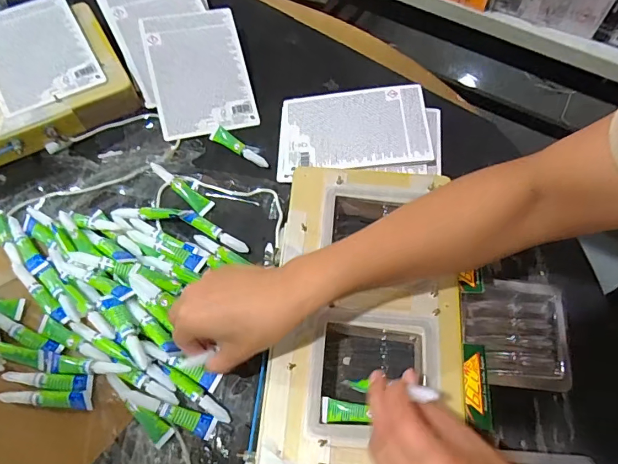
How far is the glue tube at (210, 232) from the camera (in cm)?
46.1
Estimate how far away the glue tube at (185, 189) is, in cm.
48.1
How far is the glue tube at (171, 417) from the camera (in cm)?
38.1
